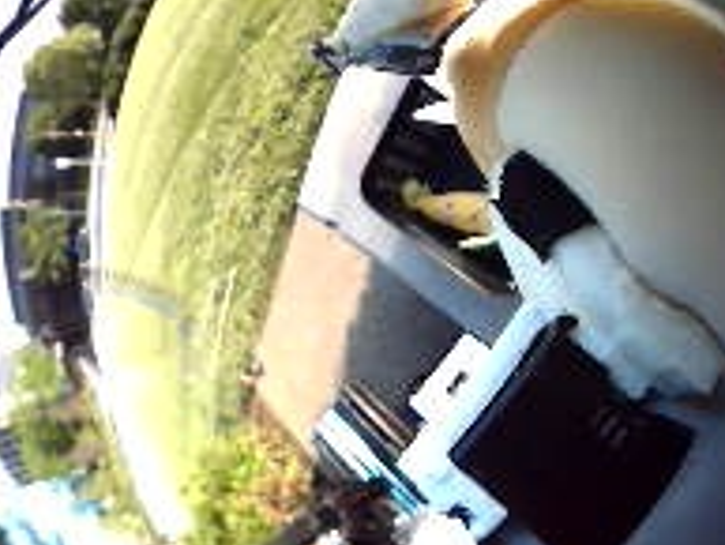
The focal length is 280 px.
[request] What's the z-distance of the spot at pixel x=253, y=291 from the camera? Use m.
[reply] 1.87 metres.
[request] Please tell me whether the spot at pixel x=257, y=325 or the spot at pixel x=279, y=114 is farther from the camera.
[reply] The spot at pixel x=257, y=325.
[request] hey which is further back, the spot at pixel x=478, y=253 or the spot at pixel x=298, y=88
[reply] The spot at pixel x=298, y=88.
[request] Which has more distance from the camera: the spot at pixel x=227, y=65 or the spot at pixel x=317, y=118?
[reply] The spot at pixel x=227, y=65.
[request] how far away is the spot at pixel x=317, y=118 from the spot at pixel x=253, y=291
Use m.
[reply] 1.16 metres.
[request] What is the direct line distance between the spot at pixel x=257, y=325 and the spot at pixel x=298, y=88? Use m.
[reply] 1.54 metres.
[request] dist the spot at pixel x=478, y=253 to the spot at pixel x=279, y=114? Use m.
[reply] 1.64 metres.
